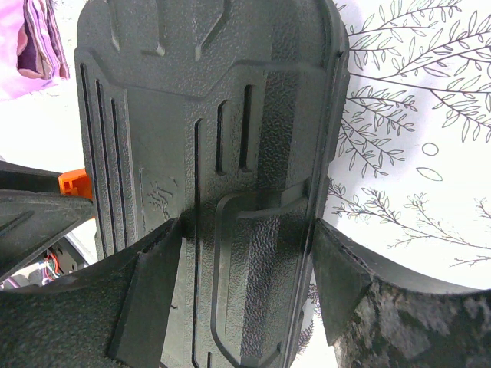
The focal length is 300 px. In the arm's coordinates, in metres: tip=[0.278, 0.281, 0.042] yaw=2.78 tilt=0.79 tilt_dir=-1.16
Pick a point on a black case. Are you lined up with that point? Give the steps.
Black case: at (212, 99)
Going straight down, the gripper lands at: (246, 224)
Offset right in the image ≈ 0.001 m
Offset up in the image ≈ 0.061 m
Image right, in the arm's axes = (cos(yaw), sin(yaw)) = (cos(2.78), sin(2.78)) = (-0.935, 0.354)
Image up, in the arm's axes = (-sin(yaw), cos(yaw)) = (-0.354, -0.935)
Move = offset right · image right + offset up · image up = 0.001 · (-0.935, 0.354) + 0.061 · (-0.354, -0.935) = (-0.023, -0.057) m
New position = tip + move = (0.278, 0.281) + (-0.023, -0.057) = (0.255, 0.224) m
Distance to move = √((-0.023)² + (-0.057)²) = 0.061 m
Lined up (within 0.02 m)? 0.061 ≥ 0.02, so no
